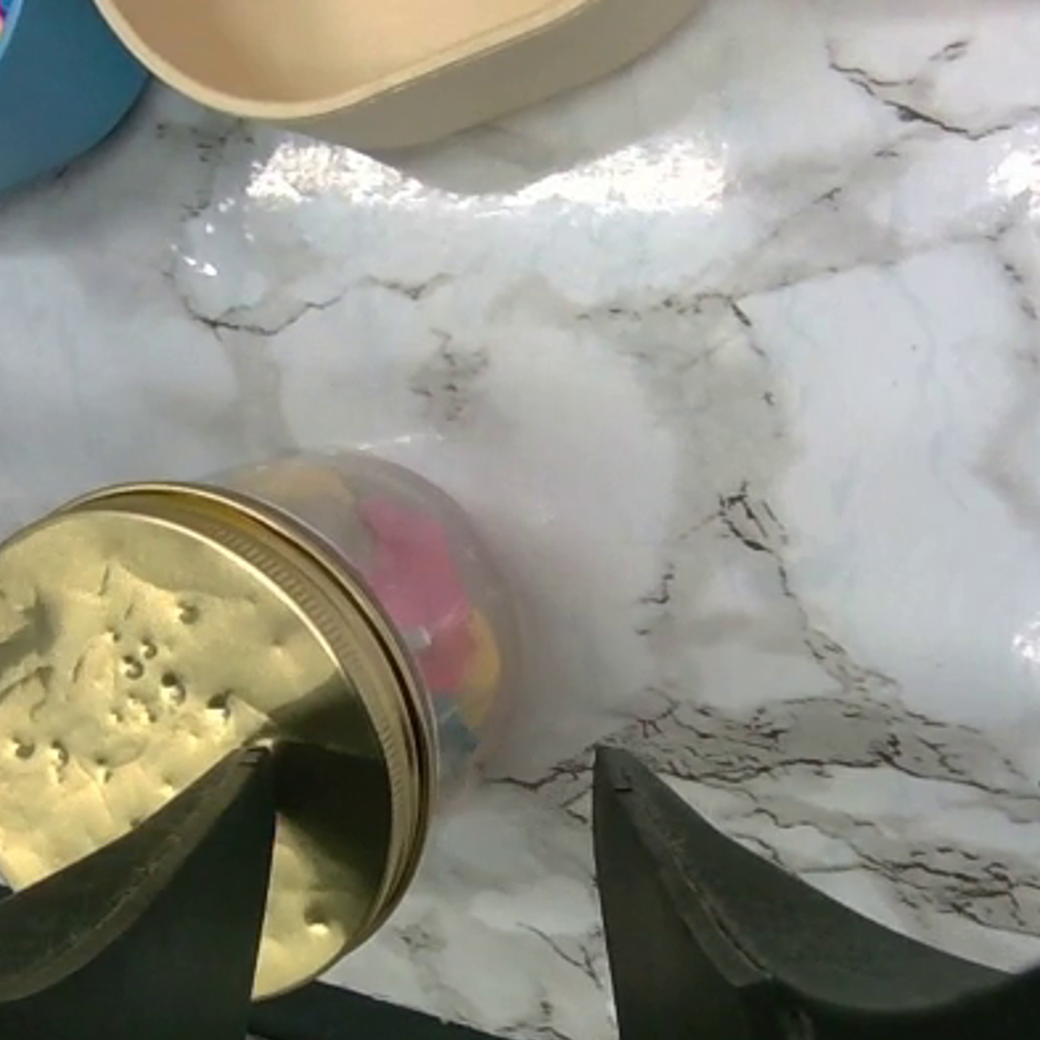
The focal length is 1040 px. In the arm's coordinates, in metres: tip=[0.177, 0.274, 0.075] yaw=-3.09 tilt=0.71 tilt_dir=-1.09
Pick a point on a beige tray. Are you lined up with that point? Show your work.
Beige tray: pixel (305, 67)
Spot straight below the gripper: (441, 770)
Offset right in the image ~ -0.041 m
Offset up in the image ~ 0.110 m
Image right, in the arm's axes = (cos(yaw), sin(yaw)) = (cos(-3.09), sin(-3.09)) = (-0.999, -0.052)
Image up, in the arm's axes = (-sin(yaw), cos(yaw)) = (0.052, -0.999)
Move = offset right * image right + offset up * image up = -0.041 * (-0.999, -0.052) + 0.110 * (0.052, -0.999) = (0.047, -0.108) m
Goal = tip + move = (0.177, 0.274) + (0.047, -0.108) = (0.224, 0.166) m
Length of the move = sqrt(0.047**2 + (-0.108)**2) = 0.118 m
Lined up (within 0.02 m)? 0.118 >= 0.02, so no
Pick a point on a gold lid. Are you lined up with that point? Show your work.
Gold lid: pixel (160, 628)
Spot straight below the gripper: (441, 770)
Offset right in the image ~ -0.040 m
Offset up in the image ~ 0.021 m
Image right, in the arm's axes = (cos(yaw), sin(yaw)) = (cos(-3.09), sin(-3.09)) = (-0.999, -0.052)
Image up, in the arm's axes = (-sin(yaw), cos(yaw)) = (0.052, -0.999)
Move = offset right * image right + offset up * image up = -0.040 * (-0.999, -0.052) + 0.021 * (0.052, -0.999) = (0.041, -0.019) m
Goal = tip + move = (0.177, 0.274) + (0.041, -0.019) = (0.218, 0.255) m
Length of the move = sqrt(0.041**2 + (-0.019)**2) = 0.045 m
Lined up (within 0.02 m)? 0.045 >= 0.02, so no
